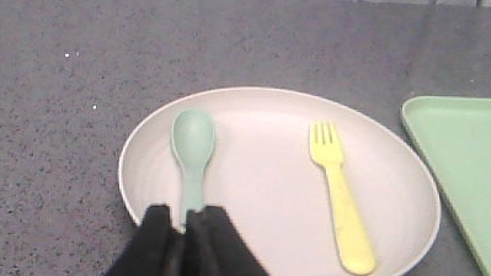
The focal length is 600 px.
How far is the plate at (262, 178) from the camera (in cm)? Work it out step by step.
True size ≈ 22.3 cm
Opposite edges: (147, 117), (423, 254)
Size in the image = sqrt((423 - 147)^2 + (254 - 117)^2) = 308 px
Depth = focal length * true size / size in the image = 600 * 22.3 / 308 = 43.4 cm
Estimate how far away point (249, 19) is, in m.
0.723
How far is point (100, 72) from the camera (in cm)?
59.8
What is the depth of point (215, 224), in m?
0.109
